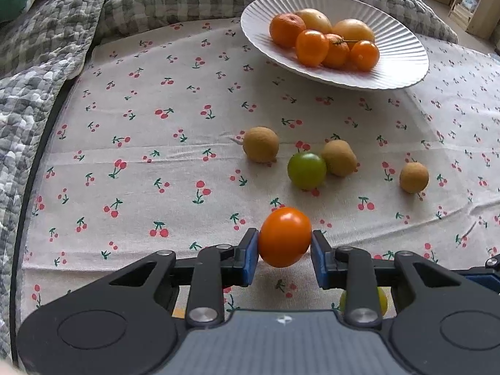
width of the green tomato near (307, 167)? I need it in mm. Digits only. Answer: 27
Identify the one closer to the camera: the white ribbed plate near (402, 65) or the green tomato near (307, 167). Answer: green tomato
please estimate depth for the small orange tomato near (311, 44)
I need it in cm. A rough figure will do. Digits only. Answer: 23
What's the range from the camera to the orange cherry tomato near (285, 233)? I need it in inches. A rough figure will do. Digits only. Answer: 6
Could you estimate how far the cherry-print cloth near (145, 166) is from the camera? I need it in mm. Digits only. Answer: 195
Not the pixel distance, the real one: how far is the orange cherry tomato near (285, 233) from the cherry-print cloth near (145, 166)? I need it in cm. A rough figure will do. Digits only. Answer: 13
